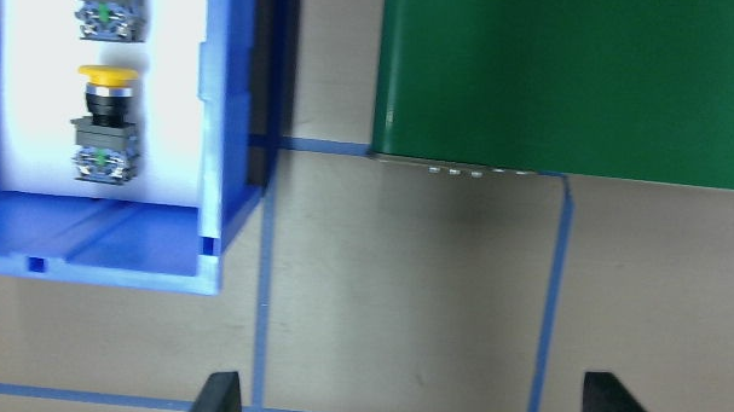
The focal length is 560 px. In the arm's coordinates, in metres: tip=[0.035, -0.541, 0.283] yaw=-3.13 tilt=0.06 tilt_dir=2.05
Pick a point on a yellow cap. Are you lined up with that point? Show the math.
Yellow cap: pixel (105, 76)
Going straight down, the gripper lands at: (381, 194)
Error right in the picture ≈ -0.184 m
Error up in the picture ≈ 0.095 m
Picture right, in the arm's axes = (cos(yaw), sin(yaw)) = (cos(-3.13), sin(-3.13)) = (-1.000, -0.012)
Picture up, in the arm's axes = (-sin(yaw), cos(yaw)) = (0.012, -1.000)
Move = error right × picture right + error up × picture up = -0.184 × (-1.000, -0.012) + 0.095 × (0.012, -1.000) = (0.185, -0.093) m
Goal = tip + move = (0.035, -0.541) + (0.185, -0.093) = (0.220, -0.634) m
Length of the move = √(0.185² + (-0.093)²) = 0.207 m
Lined up (within 0.02 m)? 0.207 ≥ 0.02, so no
